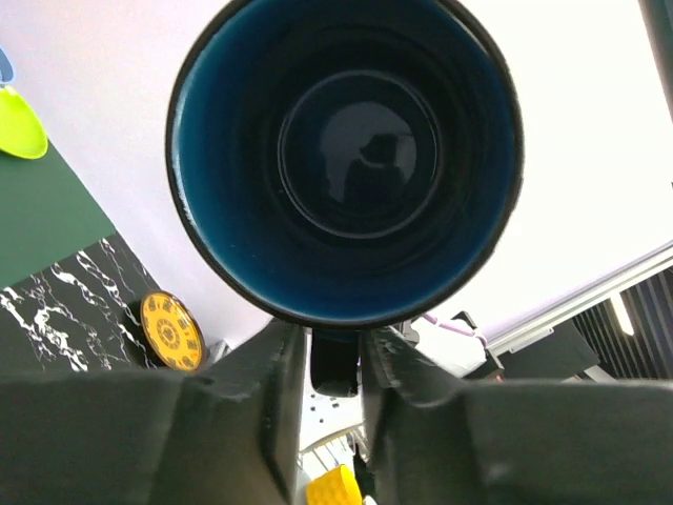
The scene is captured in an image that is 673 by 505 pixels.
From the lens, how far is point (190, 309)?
2.635ft

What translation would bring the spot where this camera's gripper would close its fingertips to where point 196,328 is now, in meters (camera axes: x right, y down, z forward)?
(-0.250, 0.109, 0.578)

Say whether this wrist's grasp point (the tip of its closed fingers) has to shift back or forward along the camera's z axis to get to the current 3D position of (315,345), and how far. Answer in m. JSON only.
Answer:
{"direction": "back", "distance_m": 0.028}

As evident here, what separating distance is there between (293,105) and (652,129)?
2.880 ft

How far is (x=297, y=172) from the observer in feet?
0.476

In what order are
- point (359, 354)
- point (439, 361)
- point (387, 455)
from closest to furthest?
point (387, 455) < point (359, 354) < point (439, 361)

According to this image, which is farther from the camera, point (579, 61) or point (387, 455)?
point (579, 61)

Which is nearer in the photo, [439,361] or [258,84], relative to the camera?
[258,84]

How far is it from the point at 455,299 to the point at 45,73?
83.9cm

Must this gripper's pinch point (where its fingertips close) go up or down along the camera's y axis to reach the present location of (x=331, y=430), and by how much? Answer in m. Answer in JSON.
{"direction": "down", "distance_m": 0.203}

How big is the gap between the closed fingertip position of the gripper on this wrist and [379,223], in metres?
0.035

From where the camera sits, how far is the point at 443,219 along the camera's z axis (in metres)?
0.125

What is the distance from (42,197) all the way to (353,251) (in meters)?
0.586

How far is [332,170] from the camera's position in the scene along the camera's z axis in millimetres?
145

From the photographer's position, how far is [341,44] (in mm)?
117

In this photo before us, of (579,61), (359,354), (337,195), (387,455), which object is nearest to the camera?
(387,455)

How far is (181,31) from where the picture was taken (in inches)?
26.46

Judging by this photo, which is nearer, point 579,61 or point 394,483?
point 394,483

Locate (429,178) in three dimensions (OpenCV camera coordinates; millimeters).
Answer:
(31, -26, 138)

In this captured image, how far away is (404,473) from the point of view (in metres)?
0.064

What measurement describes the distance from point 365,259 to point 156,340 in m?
0.567

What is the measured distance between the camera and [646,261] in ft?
2.738

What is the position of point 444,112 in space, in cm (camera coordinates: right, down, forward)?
(3.2, -4.3, 12.2)

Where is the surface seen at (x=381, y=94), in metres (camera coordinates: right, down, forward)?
(0.014, -0.053, 0.134)

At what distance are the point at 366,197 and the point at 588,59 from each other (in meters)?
0.769

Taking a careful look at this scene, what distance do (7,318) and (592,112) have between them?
91.7 centimetres

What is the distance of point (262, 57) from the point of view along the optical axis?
0.366 ft
